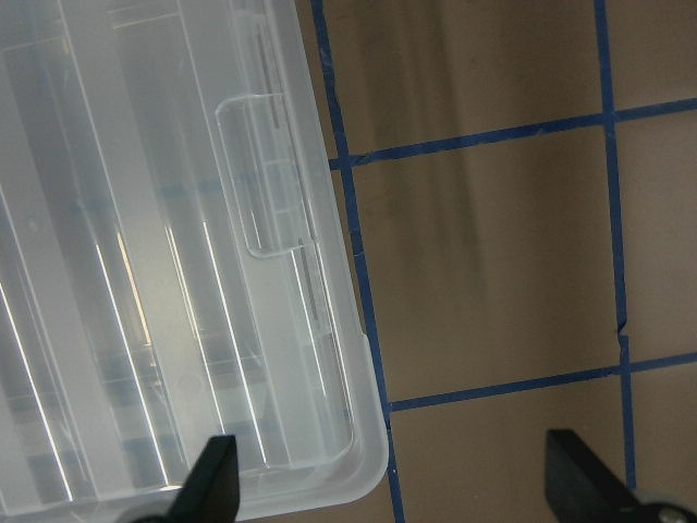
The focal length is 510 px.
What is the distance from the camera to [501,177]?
1.497 feet

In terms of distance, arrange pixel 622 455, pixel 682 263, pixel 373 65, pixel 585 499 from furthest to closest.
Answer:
pixel 622 455 → pixel 682 263 → pixel 373 65 → pixel 585 499

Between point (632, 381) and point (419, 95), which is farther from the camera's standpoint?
point (632, 381)

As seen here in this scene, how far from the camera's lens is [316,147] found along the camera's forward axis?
28.8 centimetres

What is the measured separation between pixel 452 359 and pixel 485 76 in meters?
0.259

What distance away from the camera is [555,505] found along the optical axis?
0.139 metres

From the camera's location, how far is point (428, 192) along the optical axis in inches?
18.02

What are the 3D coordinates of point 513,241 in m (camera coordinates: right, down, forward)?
(0.150, -0.019, 0.467)

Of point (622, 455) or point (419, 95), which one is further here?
point (622, 455)

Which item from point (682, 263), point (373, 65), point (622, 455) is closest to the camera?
point (373, 65)

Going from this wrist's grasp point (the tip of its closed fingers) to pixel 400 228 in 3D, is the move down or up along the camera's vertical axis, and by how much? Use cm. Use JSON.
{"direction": "up", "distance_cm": 8.8}

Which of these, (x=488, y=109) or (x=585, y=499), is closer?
(x=585, y=499)

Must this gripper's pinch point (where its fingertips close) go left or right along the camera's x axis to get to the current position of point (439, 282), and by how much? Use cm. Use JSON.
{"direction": "right", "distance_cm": 7.1}

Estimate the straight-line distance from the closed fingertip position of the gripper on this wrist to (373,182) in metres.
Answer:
0.322

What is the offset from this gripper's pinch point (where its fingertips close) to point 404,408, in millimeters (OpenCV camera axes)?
(41, 86, 336)

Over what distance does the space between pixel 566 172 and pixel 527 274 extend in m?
0.098

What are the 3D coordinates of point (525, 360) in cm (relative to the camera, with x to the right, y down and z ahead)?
(16.9, 9.5, 48.9)

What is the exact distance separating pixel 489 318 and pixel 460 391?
7.8cm

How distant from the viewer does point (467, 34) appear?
43.3 centimetres

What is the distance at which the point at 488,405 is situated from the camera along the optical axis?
0.497 m

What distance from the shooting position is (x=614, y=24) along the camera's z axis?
0.434 metres

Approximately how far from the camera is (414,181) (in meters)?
0.456

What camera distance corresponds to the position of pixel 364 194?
45.7 centimetres

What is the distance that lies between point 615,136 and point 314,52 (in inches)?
10.90

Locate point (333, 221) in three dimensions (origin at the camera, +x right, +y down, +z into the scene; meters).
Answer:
(-0.009, -0.022, 0.281)

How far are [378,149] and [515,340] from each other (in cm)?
22.3
